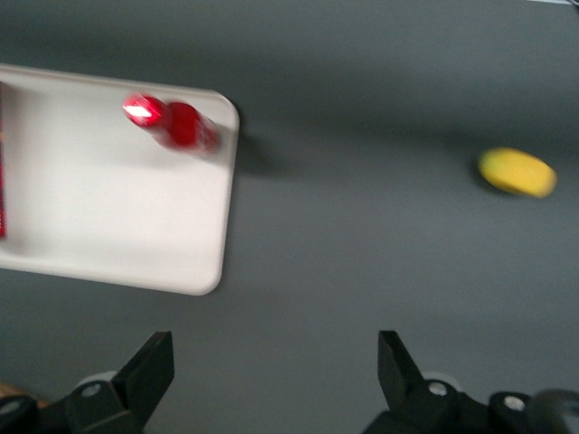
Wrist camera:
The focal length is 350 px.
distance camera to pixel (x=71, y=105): 18 in
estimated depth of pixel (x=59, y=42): 18 in
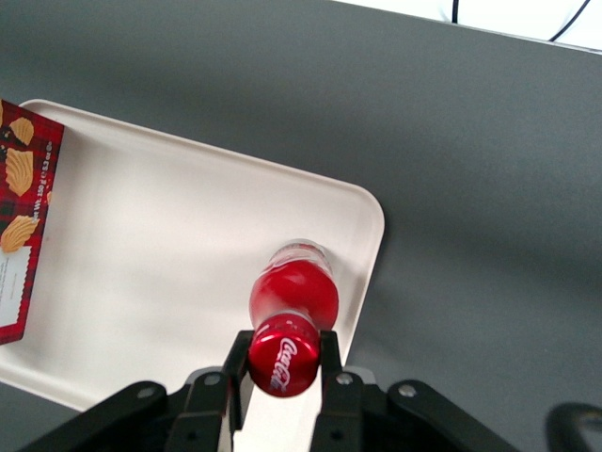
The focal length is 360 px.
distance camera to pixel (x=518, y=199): 12 in
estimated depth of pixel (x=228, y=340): 13 in
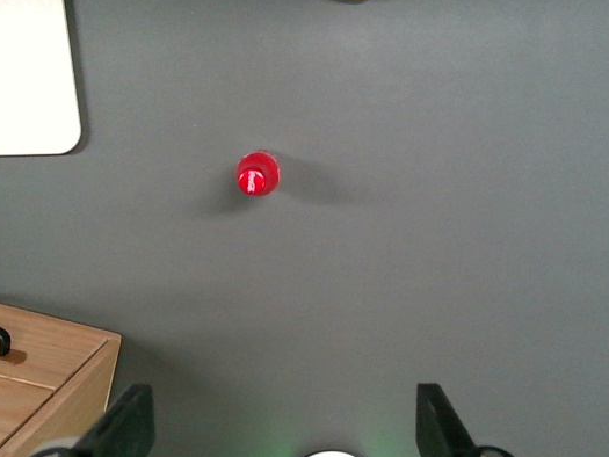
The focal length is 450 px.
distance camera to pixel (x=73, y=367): 22 in
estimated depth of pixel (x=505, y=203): 26 in
